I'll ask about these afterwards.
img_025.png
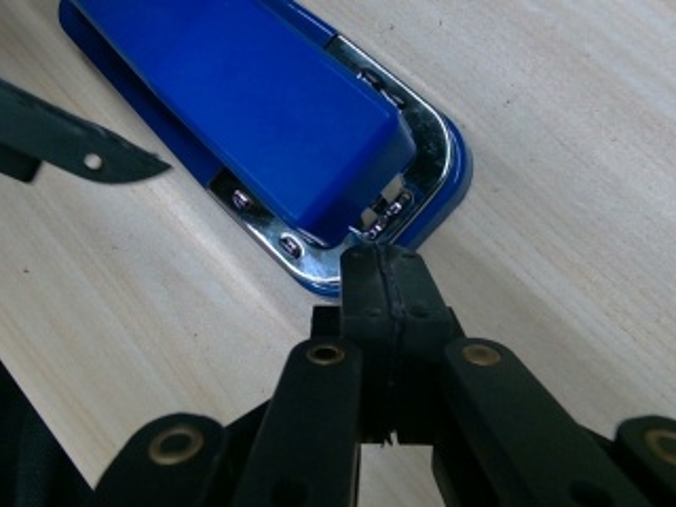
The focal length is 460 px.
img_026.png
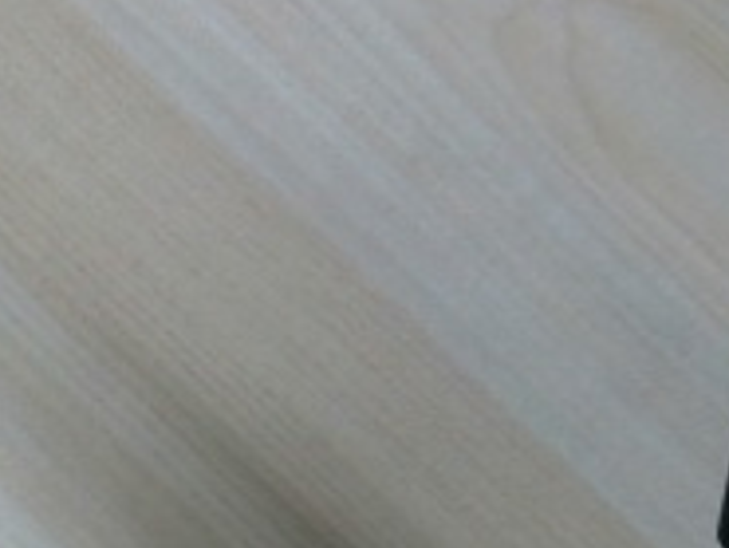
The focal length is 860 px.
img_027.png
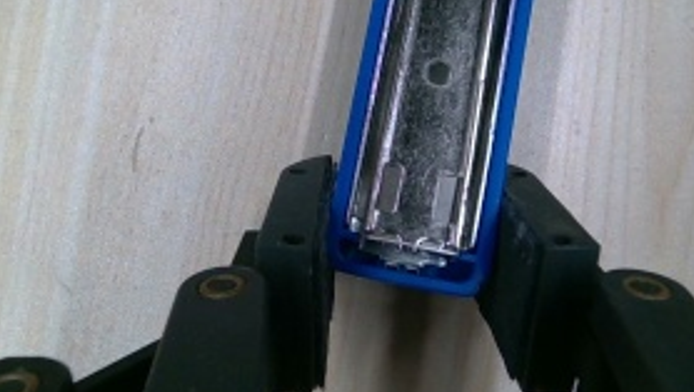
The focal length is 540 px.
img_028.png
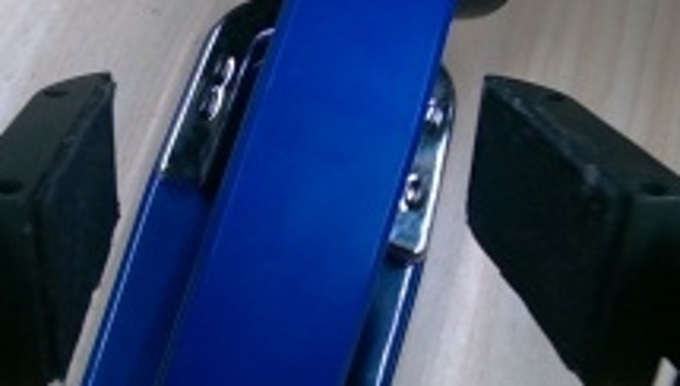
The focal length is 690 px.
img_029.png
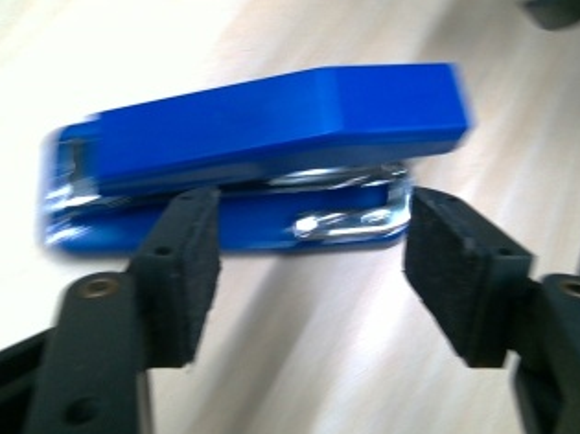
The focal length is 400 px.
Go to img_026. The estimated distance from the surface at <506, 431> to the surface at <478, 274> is 0.029 m.
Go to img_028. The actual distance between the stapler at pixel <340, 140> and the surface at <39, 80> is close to 0.088 m.
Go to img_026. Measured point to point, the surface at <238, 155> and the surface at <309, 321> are 0.034 m apart.
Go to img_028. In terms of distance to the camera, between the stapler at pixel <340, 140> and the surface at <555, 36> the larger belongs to the surface at <555, 36>.
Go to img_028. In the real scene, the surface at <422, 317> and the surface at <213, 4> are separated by 0.085 m, point to point.
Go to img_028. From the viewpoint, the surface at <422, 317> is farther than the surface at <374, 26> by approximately 0.050 m.
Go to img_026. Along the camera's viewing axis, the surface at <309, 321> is 0.157 m out.
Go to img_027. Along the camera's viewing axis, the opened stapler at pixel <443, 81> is 0.092 m out.
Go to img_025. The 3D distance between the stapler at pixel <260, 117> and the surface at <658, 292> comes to 0.102 m.
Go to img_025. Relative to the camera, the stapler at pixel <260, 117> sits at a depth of 0.072 m.
